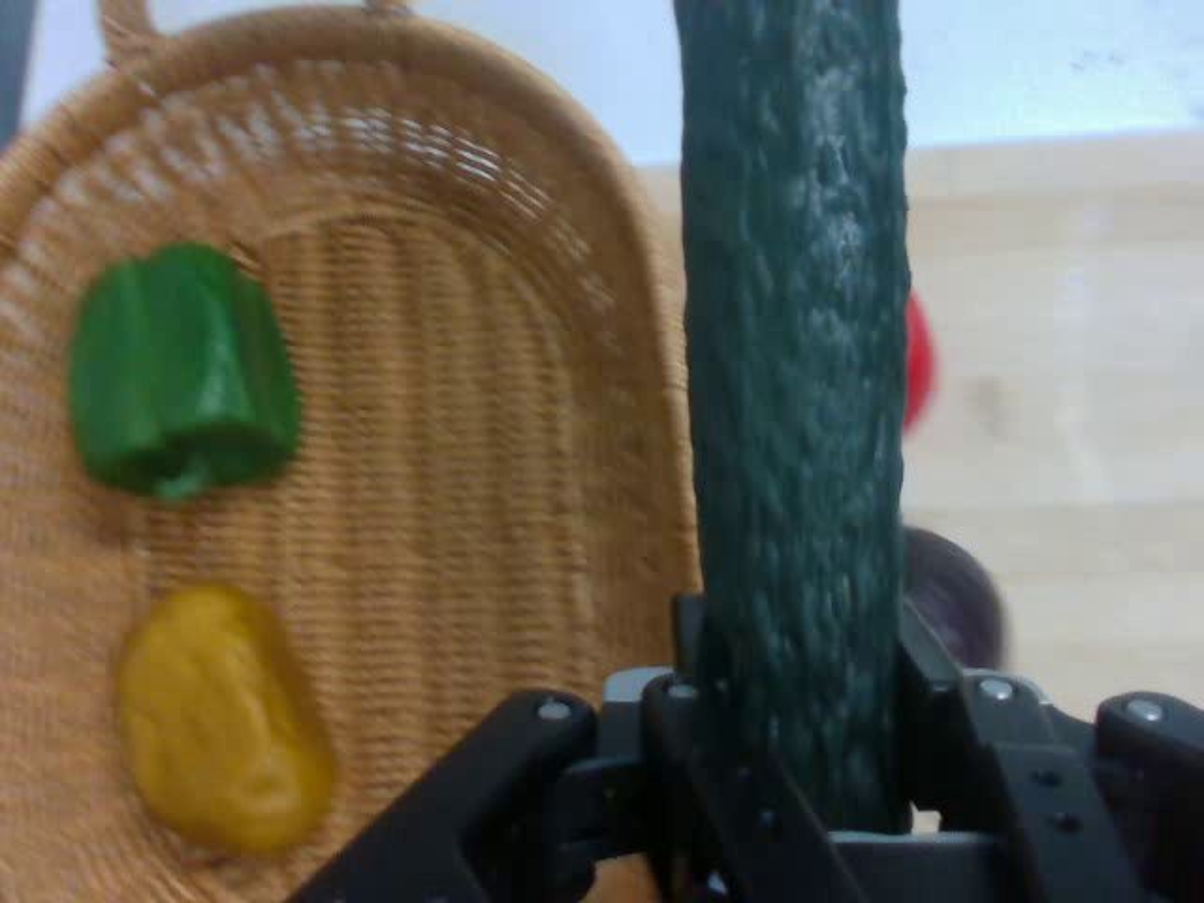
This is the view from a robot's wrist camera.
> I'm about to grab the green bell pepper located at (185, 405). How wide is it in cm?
7.6
